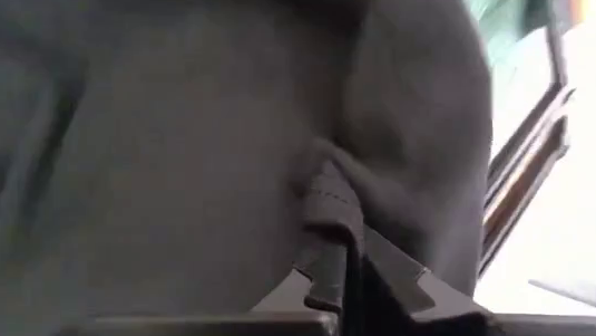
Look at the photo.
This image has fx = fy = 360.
What margin of depth does the spot at pixel (538, 133) have over the spot at pixel (318, 277)?
A) 323 mm B) 46 mm C) 88 mm D) 169 mm
A
which is deeper the spot at pixel (147, 334) or the spot at pixel (553, 183)
A) the spot at pixel (147, 334) B) the spot at pixel (553, 183)
B
Give the 3D distance separating the spot at pixel (147, 334) and the spot at pixel (562, 156).
A) 523 mm B) 249 mm
A
